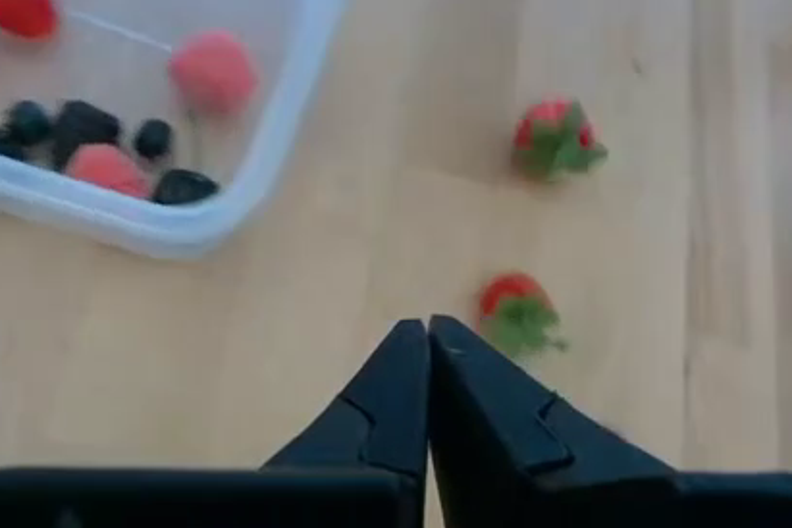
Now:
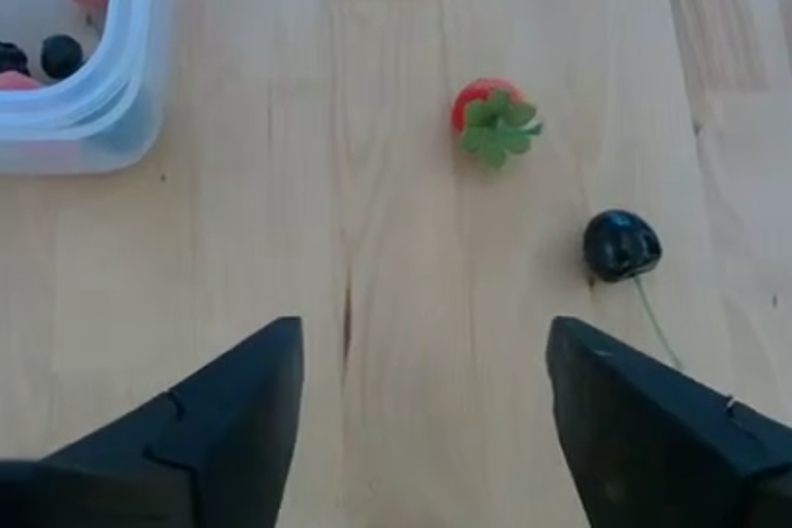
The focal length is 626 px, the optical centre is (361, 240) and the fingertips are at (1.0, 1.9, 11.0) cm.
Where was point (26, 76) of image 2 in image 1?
[117, 150]
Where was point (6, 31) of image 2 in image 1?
[109, 102]
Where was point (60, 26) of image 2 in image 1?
[162, 110]
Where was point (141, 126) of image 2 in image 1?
[213, 241]
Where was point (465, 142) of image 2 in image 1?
[491, 327]
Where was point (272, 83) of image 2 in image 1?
[337, 217]
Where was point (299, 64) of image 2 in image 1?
[366, 211]
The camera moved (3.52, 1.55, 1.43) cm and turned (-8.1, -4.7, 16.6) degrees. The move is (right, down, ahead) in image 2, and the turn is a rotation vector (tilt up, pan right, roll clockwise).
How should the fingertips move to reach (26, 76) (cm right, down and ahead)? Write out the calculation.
Match in image 1: (117, 150)
Lens distortion: small
Corrected for the turn = (117, 150) rotated by (8.1, 4.7, -16.6) degrees = (141, 129)
Disparity in x = 141 - 26 = 115 px
Pixels from centre = 141 - 361 = -220 px
Depth = (focal length · move right - pixels from centre · move ahead) / disparity = (626 · 3.52 - (-220) · 1.43) / 115 = (2203.52 - (-314.6)) / 115 = 2518.12 / 115 = 21.9 cm
Right of the camera ≈ -11.9 cm
Down from the camera ≈ -5.8 cm
From the fingertips = (right, down, depth) - fingertips = (-11.9, -5.8, 21.9) - (1.0, 1.9, 11.0) = (-12.9, -7.7, 10.9) cm
Between the fingers? no
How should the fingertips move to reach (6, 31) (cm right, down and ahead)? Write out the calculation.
Match in image 1: (109, 102)
Lens distortion: small
Corrected for the turn = (109, 102) rotated by (8.1, 4.7, -16.6) degrees = (118, 85)
Disparity in x = 118 - 6 = 112 px
Pixels from centre = 118 - 361 = -243 px
Depth = (focal length · move right - pixels from centre · move ahead) / disparity = (626 · 3.52 - (-243) · 1.43) / 112 = (2203.52 - (-347.49)) / 112 = 2551.01 / 112 = 22.8 cm
Right of the camera ≈ -13.1 cm
Down from the camera ≈ -7.7 cm
From the fingertips = (right, down, depth) - fingertips = (-13.1, -7.7, 22.8) - (1.0, 1.9, 11.0) = (-14.1, -9.6, 11.8) cm
Between the fingers? no
